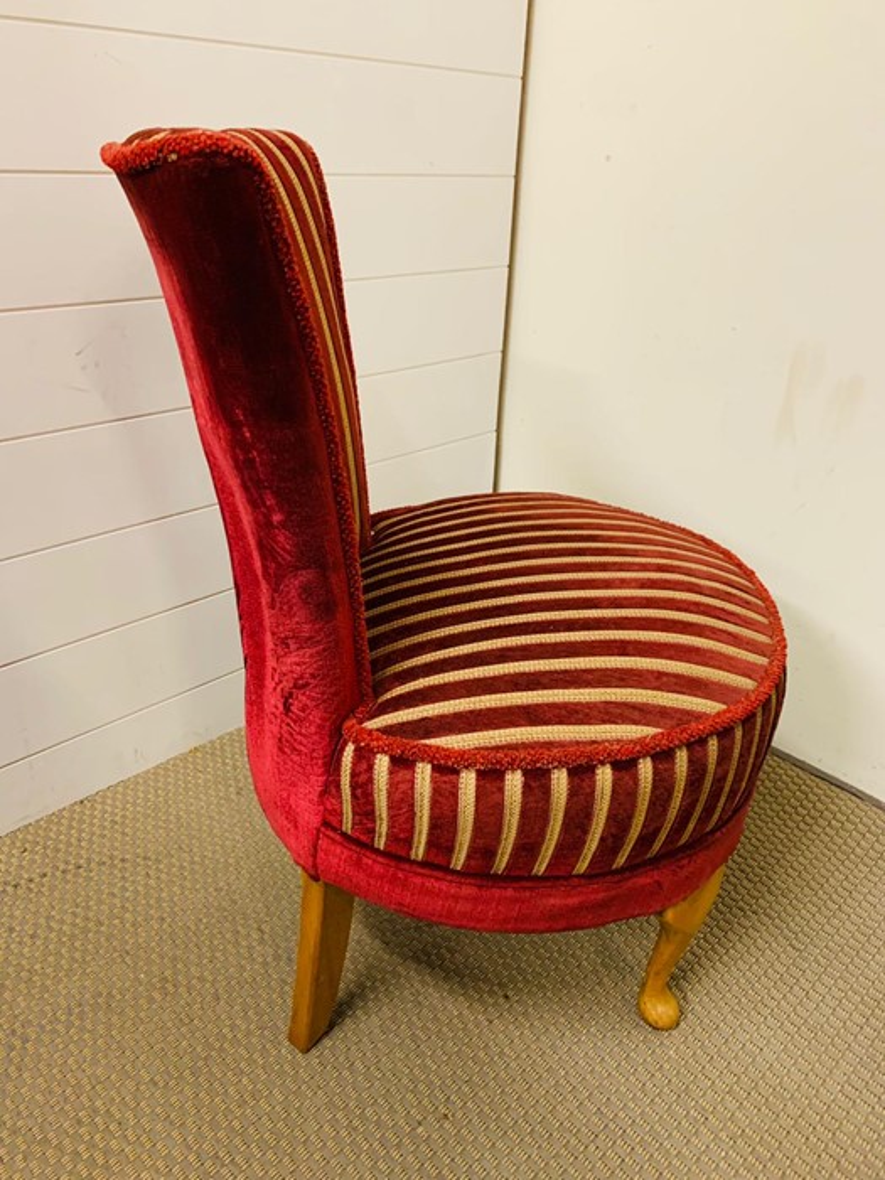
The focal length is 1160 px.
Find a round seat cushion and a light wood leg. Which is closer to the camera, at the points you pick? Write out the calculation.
Round seat cushion: at (555, 690), depth ≈ 97.5 cm
Light wood leg: at (319, 960), depth ≈ 109.6 cm
Depths: 97.5 < 109.6
Closer: round seat cushion
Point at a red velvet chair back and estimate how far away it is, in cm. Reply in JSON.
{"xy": [270, 429], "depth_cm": 82.2}
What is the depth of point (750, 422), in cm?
142.2
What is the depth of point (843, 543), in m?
1.39
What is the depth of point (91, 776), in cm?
146.0
